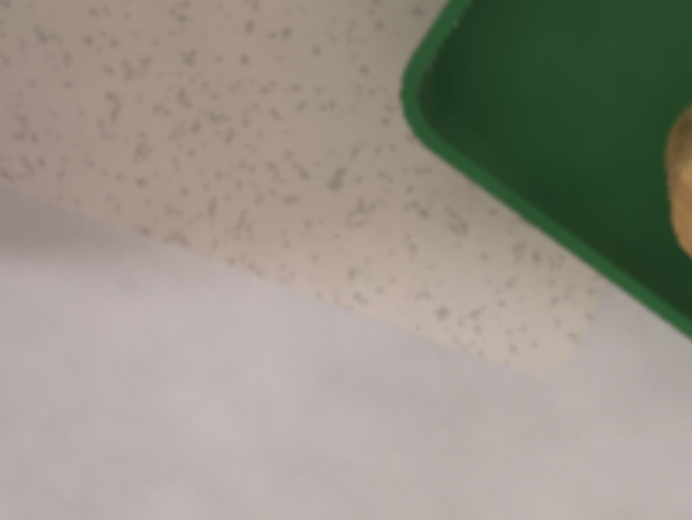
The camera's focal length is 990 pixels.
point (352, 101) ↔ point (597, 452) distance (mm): 107
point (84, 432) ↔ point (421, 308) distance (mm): 104
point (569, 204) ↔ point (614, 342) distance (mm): 39
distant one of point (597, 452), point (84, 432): point (84, 432)
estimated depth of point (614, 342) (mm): 235
